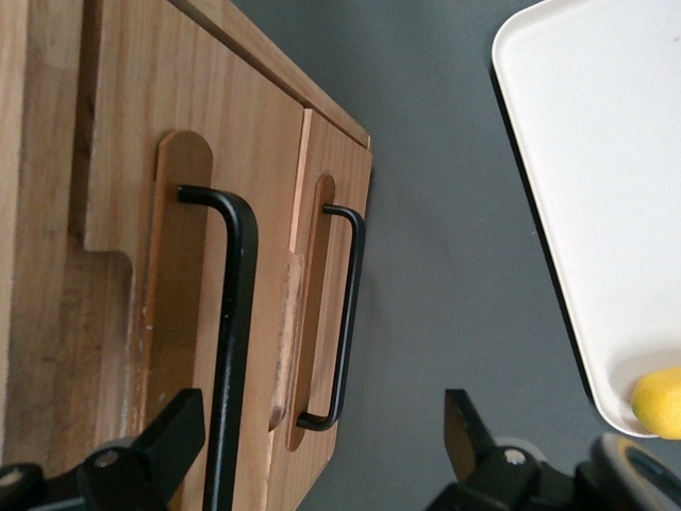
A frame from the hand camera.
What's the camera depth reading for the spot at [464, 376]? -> 40.1 cm
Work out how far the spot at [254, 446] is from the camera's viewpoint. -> 26.0 cm
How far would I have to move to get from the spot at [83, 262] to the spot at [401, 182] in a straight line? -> 32.3 cm
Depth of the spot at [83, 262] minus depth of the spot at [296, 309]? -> -15.8 cm
